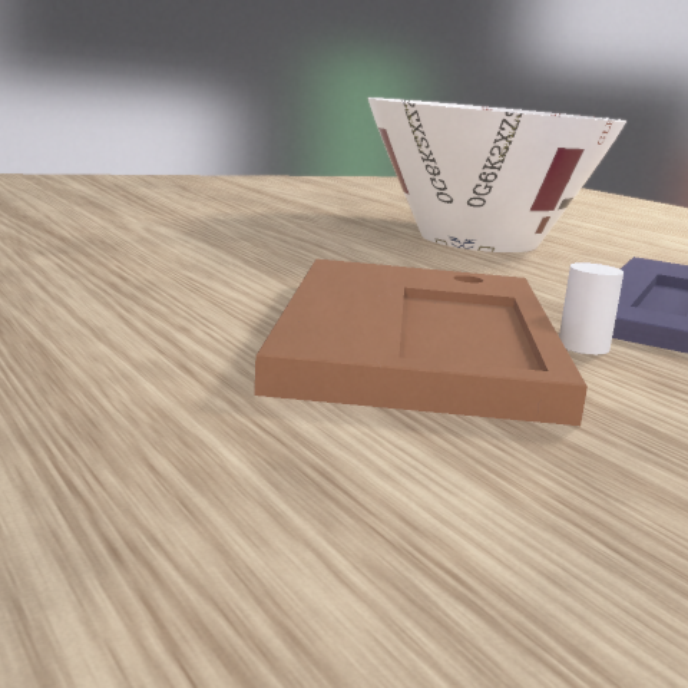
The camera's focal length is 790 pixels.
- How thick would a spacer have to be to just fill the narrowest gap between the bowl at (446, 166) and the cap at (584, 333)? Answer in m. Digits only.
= 0.134
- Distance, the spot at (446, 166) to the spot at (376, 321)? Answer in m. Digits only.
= 0.193
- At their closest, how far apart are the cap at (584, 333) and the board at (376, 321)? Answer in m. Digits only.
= 0.007
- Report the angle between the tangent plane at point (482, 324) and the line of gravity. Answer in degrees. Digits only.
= 90
